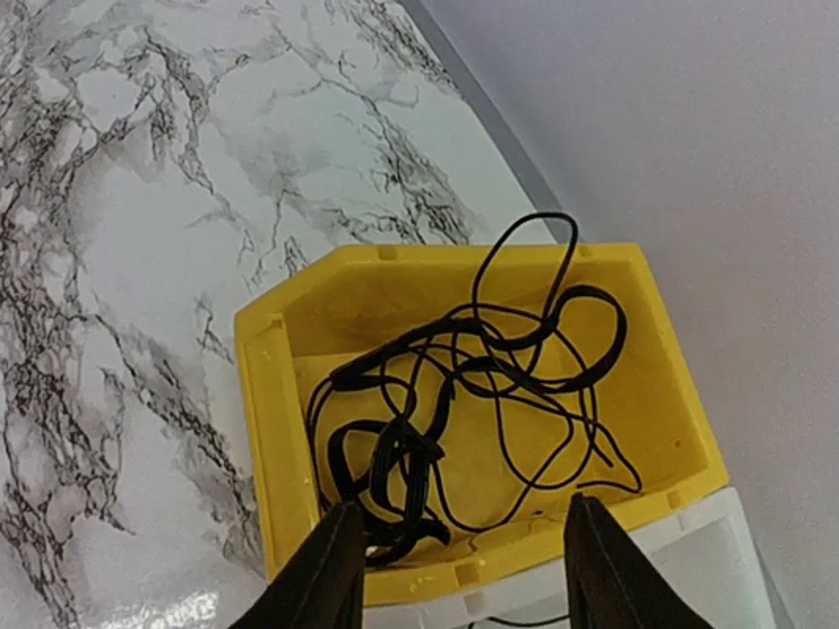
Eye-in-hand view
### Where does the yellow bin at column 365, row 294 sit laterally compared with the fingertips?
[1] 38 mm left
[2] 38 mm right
[1] 38 mm left

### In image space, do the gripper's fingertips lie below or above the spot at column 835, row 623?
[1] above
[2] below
[1] above

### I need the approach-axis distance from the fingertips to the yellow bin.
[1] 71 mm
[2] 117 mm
[2] 117 mm

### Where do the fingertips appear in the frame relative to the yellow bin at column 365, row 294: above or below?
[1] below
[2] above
[1] below

